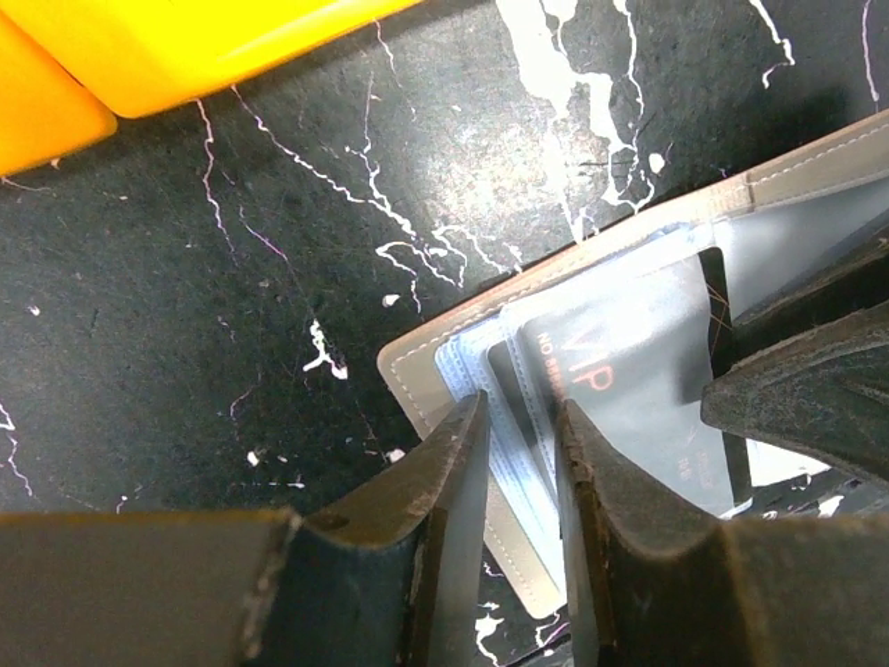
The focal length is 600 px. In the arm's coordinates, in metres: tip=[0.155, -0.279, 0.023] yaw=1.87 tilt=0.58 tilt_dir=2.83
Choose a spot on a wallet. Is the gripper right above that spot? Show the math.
Wallet: pixel (520, 343)
Going straight down, the gripper lands at: (514, 404)
Offset right in the image ~ 0.002 m
Offset up in the image ~ 0.016 m
Image right, in the arm's axes = (cos(yaw), sin(yaw)) = (cos(1.87), sin(1.87)) = (-0.295, 0.956)
Image up, in the arm's axes = (-sin(yaw), cos(yaw)) = (-0.956, -0.295)
Move = offset right * image right + offset up * image up = 0.002 * (-0.295, 0.956) + 0.016 * (-0.956, -0.295) = (-0.016, -0.003) m
Goal = tip + move = (0.155, -0.279) + (-0.016, -0.003) = (0.139, -0.282) m
Distance to move = sqrt((-0.016)**2 + (-0.003)**2) = 0.016 m
Lined up (within 0.02 m)? 0.016 < 0.02, so yes
